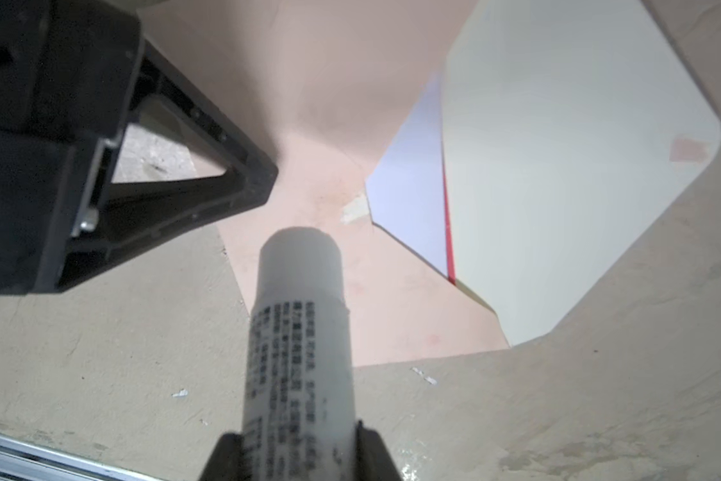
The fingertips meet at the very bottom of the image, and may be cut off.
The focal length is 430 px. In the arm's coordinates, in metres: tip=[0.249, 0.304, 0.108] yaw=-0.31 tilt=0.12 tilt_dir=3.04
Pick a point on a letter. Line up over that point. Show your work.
Letter: pixel (413, 183)
Going straight down, the gripper lands at: (319, 238)
Error right in the picture ≈ 0.033 m
Error up in the picture ≈ 0.024 m
Picture right, in the arm's axes = (cos(yaw), sin(yaw)) = (cos(-0.31), sin(-0.31)) = (0.952, -0.305)
Picture up, in the arm's axes = (-sin(yaw), cos(yaw)) = (0.305, 0.952)
Move = error right × picture right + error up × picture up = 0.033 × (0.952, -0.305) + 0.024 × (0.305, 0.952) = (0.039, 0.013) m
Target = tip + move = (0.249, 0.304) + (0.039, 0.013) = (0.288, 0.317) m
Length of the move = √(0.039² + 0.013²) = 0.041 m
Lined up to begin with (within 0.02 m)? 0.041 ≥ 0.02, so no
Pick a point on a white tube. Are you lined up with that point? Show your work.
White tube: pixel (299, 343)
Going straight down, the gripper lands at: (319, 238)
Error right in the picture ≈ 0.000 m
Error up in the picture ≈ 0.025 m, after correcting for the viewing angle (in raw pixels, the point is below the landing spot)
Picture right, in the arm's axes = (cos(yaw), sin(yaw)) = (cos(-0.31), sin(-0.31)) = (0.952, -0.305)
Picture up, in the arm's axes = (-sin(yaw), cos(yaw)) = (0.305, 0.952)
Move = error right × picture right + error up × picture up = 0.000 × (0.952, -0.305) + 0.025 × (0.305, 0.952) = (0.008, 0.024) m
Target = tip + move = (0.249, 0.304) + (0.008, 0.024) = (0.257, 0.328) m
Length of the move = √(0.008² + 0.024²) = 0.025 m
Lined up (within 0.02 m)? 0.025 ≥ 0.02, so no
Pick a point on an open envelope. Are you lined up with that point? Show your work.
Open envelope: pixel (342, 56)
Going straight down, the gripper lands at: (319, 238)
Error right in the picture ≈ 0.005 m
Error up in the picture ≈ 0.066 m
Picture right, in the arm's axes = (cos(yaw), sin(yaw)) = (cos(-0.31), sin(-0.31)) = (0.952, -0.305)
Picture up, in the arm's axes = (-sin(yaw), cos(yaw)) = (0.305, 0.952)
Move = error right × picture right + error up × picture up = 0.005 × (0.952, -0.305) + 0.066 × (0.305, 0.952) = (0.025, 0.061) m
Target = tip + move = (0.249, 0.304) + (0.025, 0.061) = (0.274, 0.365) m
Length of the move = √(0.025² + 0.061²) = 0.066 m
Lined up (within 0.02 m)? 0.066 ≥ 0.02, so no
